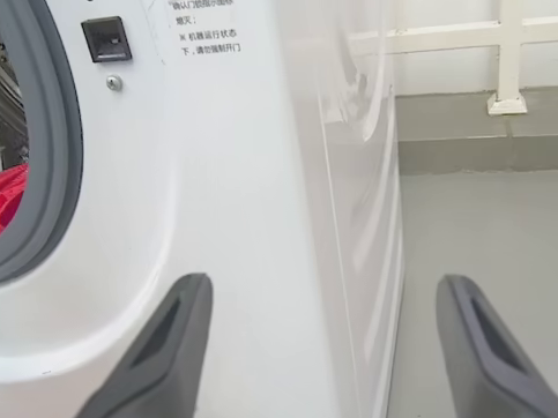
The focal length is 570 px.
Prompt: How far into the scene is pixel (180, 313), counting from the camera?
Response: roughly 0.095 m

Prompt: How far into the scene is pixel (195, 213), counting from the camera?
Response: roughly 0.322 m

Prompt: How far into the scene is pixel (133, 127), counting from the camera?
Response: roughly 0.326 m

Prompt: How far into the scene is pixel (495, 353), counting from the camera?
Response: roughly 0.089 m

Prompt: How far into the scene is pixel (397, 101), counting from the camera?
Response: roughly 1.306 m

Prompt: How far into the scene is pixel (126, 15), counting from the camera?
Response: roughly 0.294 m

